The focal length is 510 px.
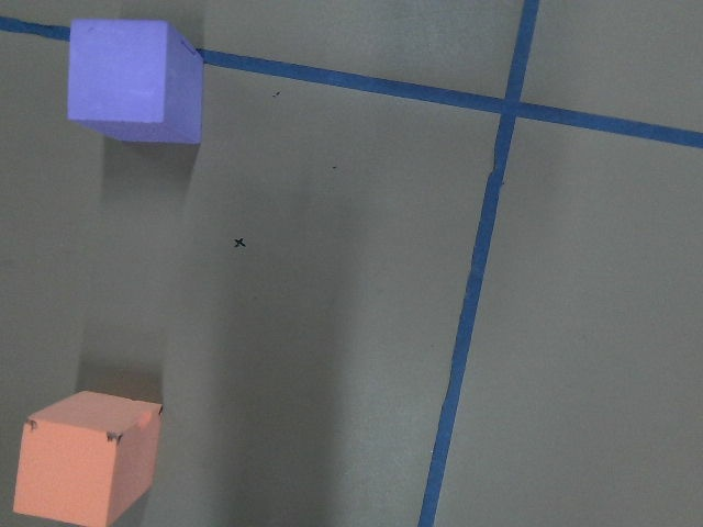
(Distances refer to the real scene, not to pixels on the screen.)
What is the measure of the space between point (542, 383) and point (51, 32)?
16.83 inches

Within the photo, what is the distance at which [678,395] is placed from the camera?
342 mm

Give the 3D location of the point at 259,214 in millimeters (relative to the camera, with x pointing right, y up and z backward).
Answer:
(-65, 33, -356)

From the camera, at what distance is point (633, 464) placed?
0.345 metres

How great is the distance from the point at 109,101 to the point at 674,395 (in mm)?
410

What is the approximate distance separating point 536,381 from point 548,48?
226 millimetres

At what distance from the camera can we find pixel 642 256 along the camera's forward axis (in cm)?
34.1

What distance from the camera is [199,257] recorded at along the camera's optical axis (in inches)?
14.16

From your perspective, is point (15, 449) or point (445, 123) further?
point (15, 449)

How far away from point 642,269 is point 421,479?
0.684 feet

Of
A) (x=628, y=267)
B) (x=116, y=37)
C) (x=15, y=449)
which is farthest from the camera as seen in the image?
(x=15, y=449)

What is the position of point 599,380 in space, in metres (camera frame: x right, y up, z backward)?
(0.169, -0.081, -0.345)

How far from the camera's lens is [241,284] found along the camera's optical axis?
358mm

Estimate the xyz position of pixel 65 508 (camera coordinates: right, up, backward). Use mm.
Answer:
(-172, -149, -303)

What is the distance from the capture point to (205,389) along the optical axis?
1.188 feet

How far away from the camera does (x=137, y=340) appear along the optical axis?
0.364m

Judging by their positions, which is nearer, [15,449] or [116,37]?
[116,37]

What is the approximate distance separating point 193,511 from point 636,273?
0.352 metres

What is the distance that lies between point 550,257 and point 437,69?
15.0 centimetres

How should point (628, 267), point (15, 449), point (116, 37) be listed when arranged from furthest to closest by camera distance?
point (15, 449) → point (628, 267) → point (116, 37)

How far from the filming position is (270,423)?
360 mm

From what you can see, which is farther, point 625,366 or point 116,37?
point 625,366

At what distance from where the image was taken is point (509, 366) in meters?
0.349
